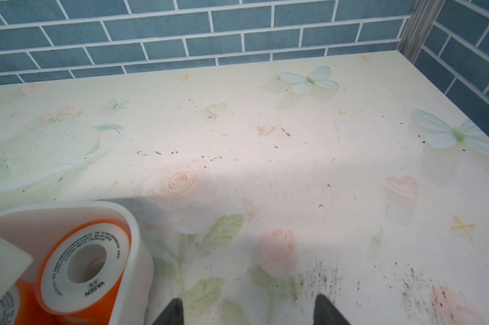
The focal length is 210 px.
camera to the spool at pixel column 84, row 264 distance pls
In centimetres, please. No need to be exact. 19
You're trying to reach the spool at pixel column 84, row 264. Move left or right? left
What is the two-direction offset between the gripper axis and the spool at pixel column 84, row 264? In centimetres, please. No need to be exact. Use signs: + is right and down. -14, 6
